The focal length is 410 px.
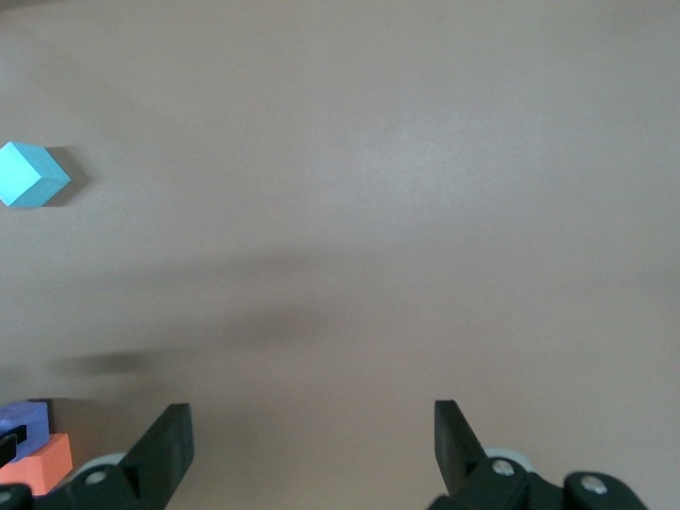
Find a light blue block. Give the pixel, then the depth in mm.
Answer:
(32, 175), 527 mm

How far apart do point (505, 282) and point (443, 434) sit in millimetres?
498

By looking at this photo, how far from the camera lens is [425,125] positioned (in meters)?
0.566

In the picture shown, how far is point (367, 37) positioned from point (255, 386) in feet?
1.723

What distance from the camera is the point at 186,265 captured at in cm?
60.1

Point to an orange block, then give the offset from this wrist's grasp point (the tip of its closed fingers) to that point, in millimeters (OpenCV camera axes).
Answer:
(43, 463), offset (-394, 220, 387)

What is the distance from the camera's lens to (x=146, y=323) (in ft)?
2.017

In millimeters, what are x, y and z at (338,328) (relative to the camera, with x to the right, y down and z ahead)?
(-6, 107, 609)

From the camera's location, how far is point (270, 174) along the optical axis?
0.581m

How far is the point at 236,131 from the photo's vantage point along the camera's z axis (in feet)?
1.881

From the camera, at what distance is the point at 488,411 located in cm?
62.2

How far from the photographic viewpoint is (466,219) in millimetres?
583

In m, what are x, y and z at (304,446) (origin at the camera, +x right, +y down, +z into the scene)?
(-0.060, 0.296, 0.637)

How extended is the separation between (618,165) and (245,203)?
526mm

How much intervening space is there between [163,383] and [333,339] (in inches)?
10.68

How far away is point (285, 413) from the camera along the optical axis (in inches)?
24.79

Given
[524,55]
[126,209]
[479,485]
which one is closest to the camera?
[479,485]

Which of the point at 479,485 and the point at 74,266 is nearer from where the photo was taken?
the point at 479,485

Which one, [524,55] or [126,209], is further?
[126,209]
